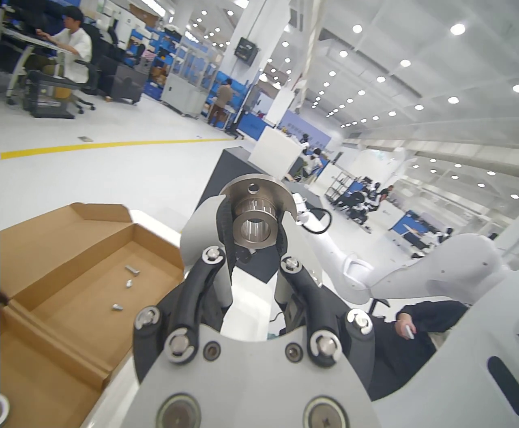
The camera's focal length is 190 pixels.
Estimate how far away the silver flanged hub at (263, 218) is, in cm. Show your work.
True size ~ 5.3 cm
Endpoints: (250, 174), (272, 245)
Apparent size = sqrt((272 - 250)**2 + (245 - 174)**2) = 74 px
Depth = focal length * true size / apparent size = 190 * 5.3 / 74 = 13.6 cm
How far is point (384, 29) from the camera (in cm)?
359.5
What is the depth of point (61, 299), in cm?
37.6
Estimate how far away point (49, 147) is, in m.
1.764
